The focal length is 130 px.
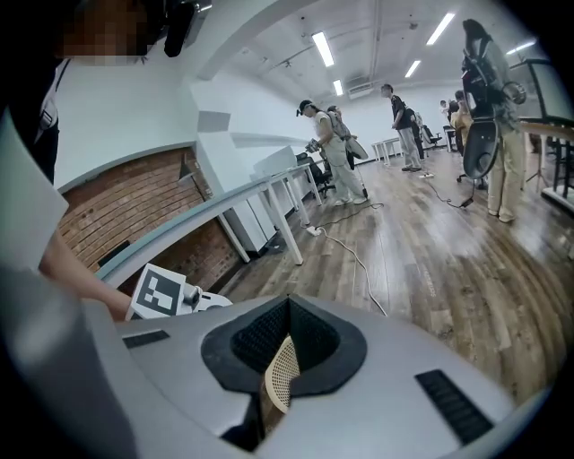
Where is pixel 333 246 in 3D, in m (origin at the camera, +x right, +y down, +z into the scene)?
(0.414, 0.164, 1.209)

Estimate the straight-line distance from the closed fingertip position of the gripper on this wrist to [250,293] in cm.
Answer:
111.5

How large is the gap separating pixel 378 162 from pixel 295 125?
130.02 inches

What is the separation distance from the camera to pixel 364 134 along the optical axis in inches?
159.50

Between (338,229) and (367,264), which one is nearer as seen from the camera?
(367,264)

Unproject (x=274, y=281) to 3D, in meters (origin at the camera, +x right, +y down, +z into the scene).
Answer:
(-0.114, 0.444, 1.090)

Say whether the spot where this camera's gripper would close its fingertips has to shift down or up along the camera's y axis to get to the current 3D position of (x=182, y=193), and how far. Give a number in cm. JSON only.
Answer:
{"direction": "up", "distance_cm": 38.5}

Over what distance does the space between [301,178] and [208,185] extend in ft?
8.05

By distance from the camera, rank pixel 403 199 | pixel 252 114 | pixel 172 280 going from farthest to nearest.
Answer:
1. pixel 252 114
2. pixel 403 199
3. pixel 172 280

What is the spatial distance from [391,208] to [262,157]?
204.8cm

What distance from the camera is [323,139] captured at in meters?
1.52

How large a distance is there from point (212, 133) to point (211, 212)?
4.023 feet

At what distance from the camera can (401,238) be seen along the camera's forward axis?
899 mm

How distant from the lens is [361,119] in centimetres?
378.4

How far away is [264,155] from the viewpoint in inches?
85.07

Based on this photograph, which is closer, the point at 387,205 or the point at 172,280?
the point at 172,280

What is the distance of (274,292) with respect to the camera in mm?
967

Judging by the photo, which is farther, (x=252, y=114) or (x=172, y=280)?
(x=252, y=114)

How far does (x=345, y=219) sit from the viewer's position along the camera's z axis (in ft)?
5.12

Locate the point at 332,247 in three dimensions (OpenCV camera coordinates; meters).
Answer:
(0.398, 0.178, 1.187)

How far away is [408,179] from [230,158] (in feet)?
9.16

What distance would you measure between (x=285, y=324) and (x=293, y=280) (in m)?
0.98

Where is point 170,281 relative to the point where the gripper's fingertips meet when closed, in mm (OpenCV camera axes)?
(-157, 22, 39)

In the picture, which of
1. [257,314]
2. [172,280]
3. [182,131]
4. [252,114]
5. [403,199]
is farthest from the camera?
[252,114]

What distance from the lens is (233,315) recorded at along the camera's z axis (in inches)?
2.57

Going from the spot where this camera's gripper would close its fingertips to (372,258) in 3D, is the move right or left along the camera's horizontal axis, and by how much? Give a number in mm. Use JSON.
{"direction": "right", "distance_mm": 617}

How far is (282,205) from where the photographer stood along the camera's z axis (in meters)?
2.42
